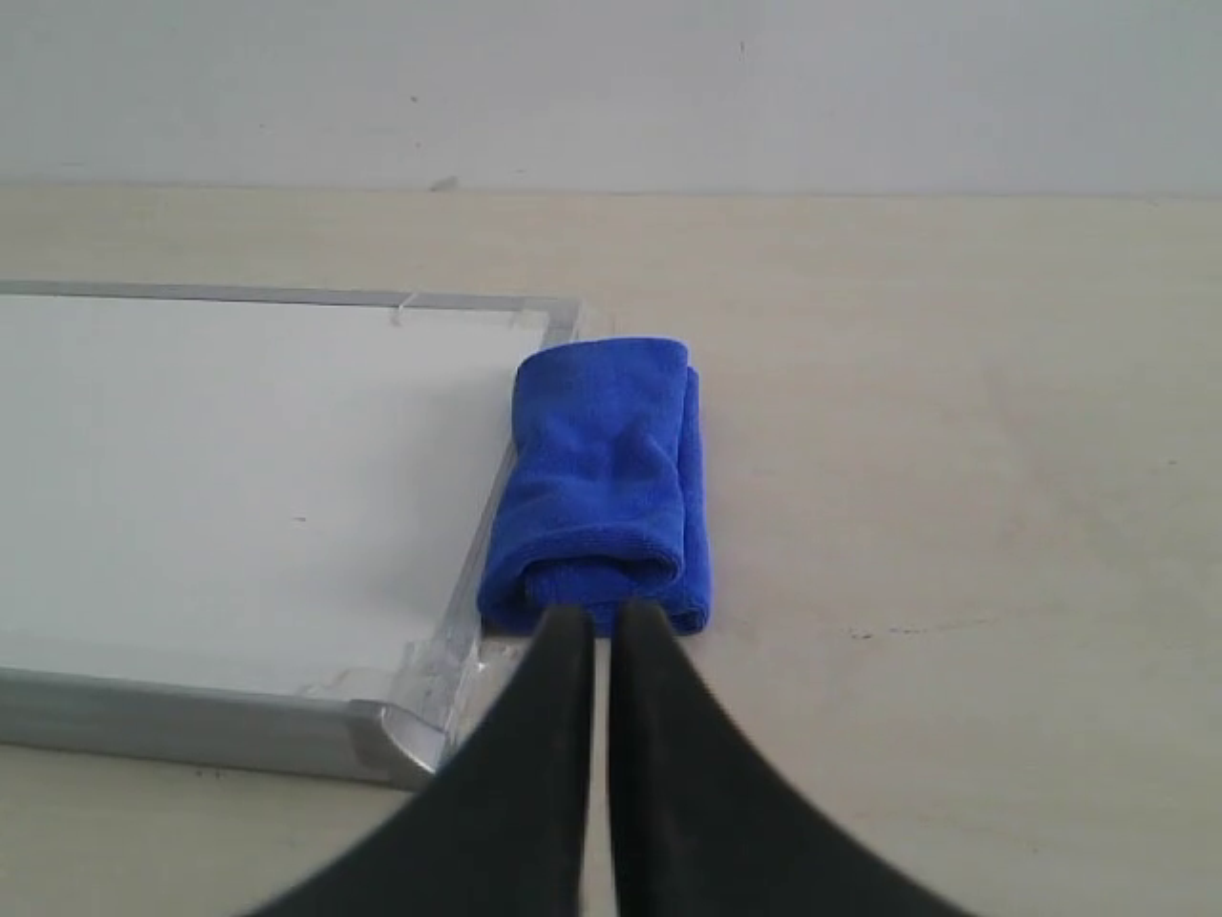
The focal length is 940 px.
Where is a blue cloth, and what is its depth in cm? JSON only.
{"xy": [600, 514], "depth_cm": 34.6}
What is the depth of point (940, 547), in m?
0.376
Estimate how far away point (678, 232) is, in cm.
63.0
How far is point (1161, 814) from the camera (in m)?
0.282
